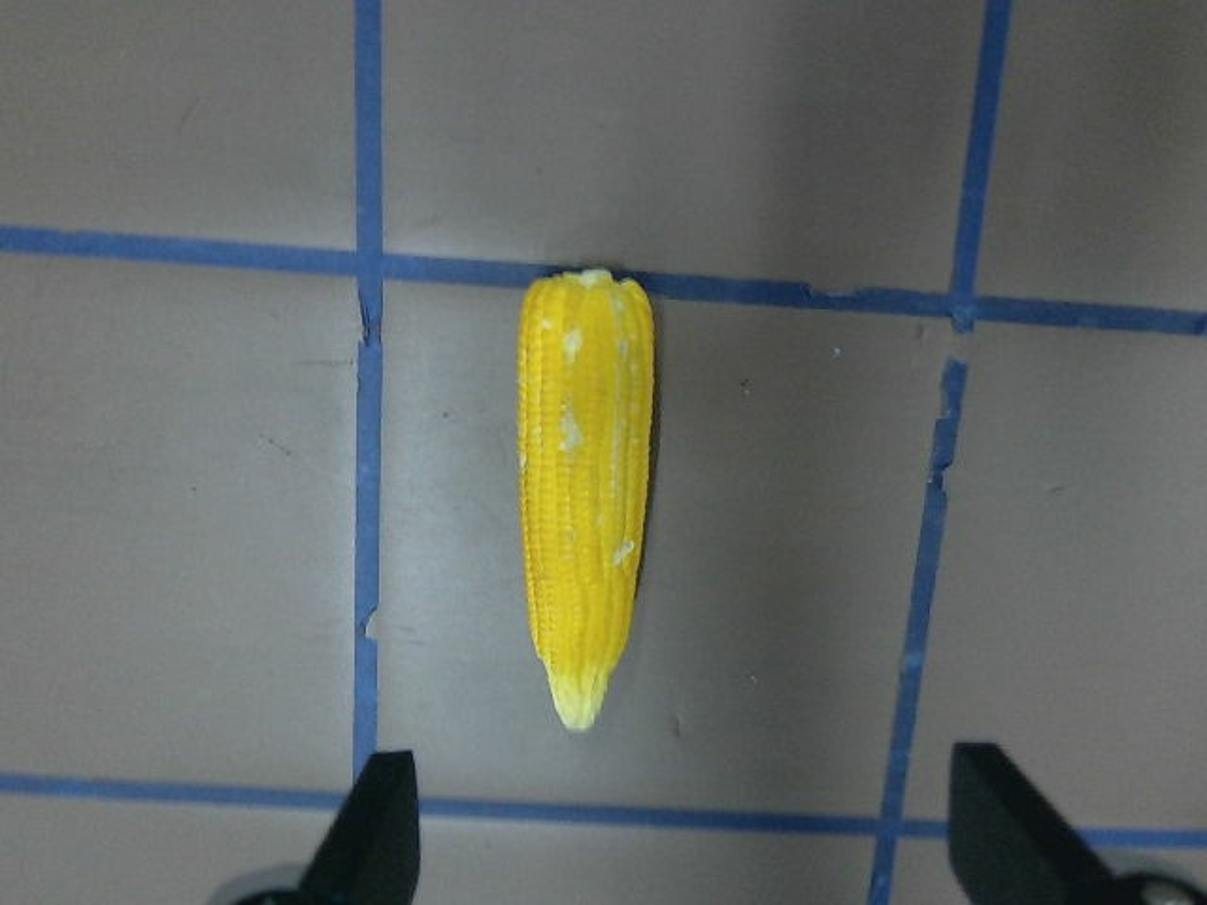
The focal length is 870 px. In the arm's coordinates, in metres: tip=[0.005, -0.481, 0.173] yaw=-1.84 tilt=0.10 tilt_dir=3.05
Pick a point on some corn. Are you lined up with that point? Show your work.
Corn: pixel (585, 419)
Spot straight below the gripper: (635, 530)
Gap right in the picture ≈ -0.017 m
Gap up in the picture ≈ 0.042 m
Picture right, in the arm's axes = (cos(yaw), sin(yaw)) = (cos(-1.84), sin(-1.84)) = (-0.266, -0.964)
Picture up, in the arm's axes = (-sin(yaw), cos(yaw)) = (0.964, -0.266)
Move = gap right · picture right + gap up · picture up = -0.017 · (-0.266, -0.964) + 0.042 · (0.964, -0.266) = (0.045, 0.005) m
New position = tip + move = (0.005, -0.481) + (0.045, 0.005) = (0.050, -0.476) m
Distance to move = √(0.045² + 0.005²) = 0.045 m
Lined up (within 0.02 m)? 0.045 ≥ 0.02, so no
